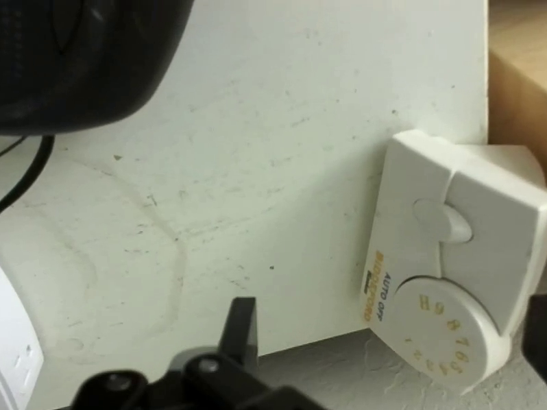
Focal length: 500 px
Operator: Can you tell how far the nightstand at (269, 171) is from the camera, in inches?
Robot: 8.7 in
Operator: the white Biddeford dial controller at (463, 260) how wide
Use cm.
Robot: 7.7 cm
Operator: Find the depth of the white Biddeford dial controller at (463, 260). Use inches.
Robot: 8.0 in
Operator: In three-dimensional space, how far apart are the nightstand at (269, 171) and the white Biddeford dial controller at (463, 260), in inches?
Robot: 3.6 in
